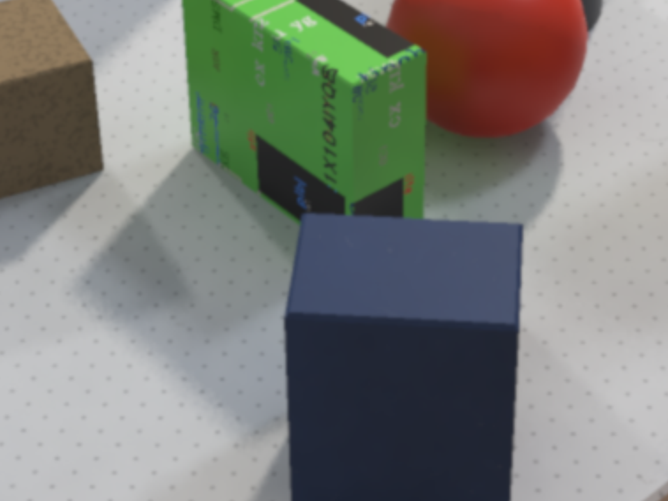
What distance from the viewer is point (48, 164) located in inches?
27.62

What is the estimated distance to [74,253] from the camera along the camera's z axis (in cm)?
67.9

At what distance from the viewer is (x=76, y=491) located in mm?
593

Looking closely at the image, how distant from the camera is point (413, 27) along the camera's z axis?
694 mm

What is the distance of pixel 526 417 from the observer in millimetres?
615

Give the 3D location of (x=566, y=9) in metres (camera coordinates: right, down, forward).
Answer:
(0.077, -0.080, 0.695)

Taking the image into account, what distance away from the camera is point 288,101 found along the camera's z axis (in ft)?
2.17

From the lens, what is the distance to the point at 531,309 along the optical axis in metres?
0.65

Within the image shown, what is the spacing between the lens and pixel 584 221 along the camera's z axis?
0.69m

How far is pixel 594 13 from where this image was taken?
77.6 cm
